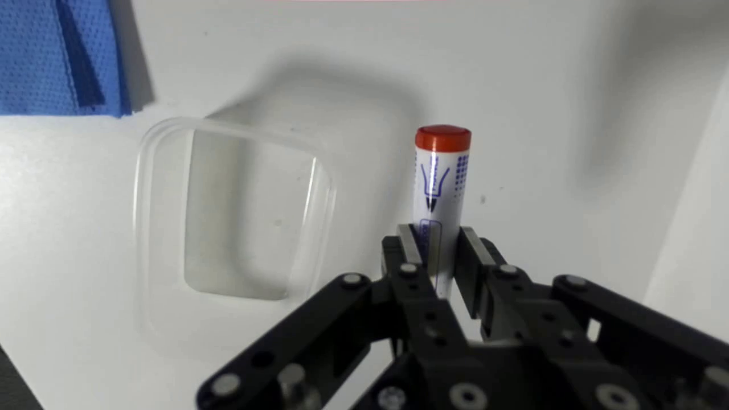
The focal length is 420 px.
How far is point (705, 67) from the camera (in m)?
0.296
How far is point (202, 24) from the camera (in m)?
0.244
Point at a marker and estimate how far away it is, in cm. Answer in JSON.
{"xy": [441, 140], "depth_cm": 15.0}
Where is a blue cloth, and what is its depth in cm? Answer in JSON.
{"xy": [61, 72], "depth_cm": 23.6}
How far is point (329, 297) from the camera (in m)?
0.114
